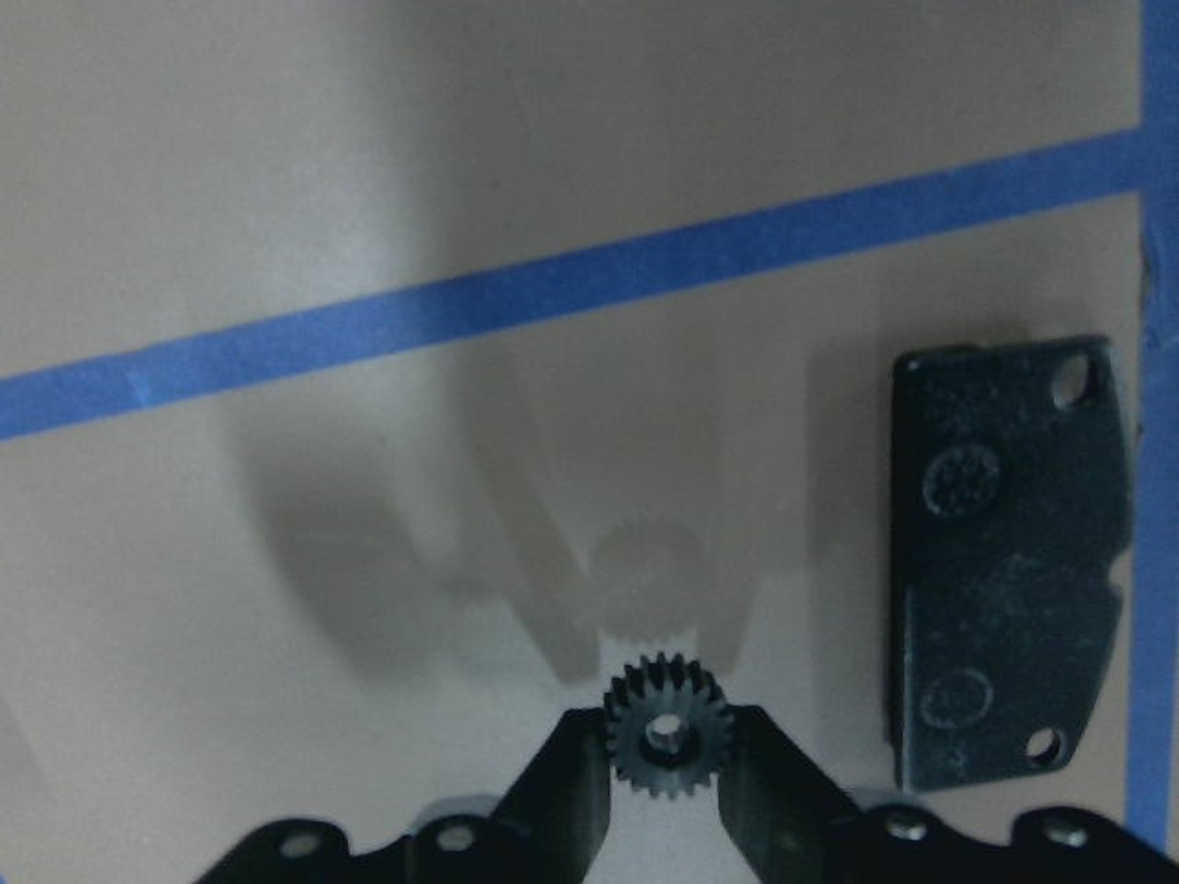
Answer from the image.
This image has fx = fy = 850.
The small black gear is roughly 0.8 inches across.
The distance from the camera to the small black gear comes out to 5.9 inches.
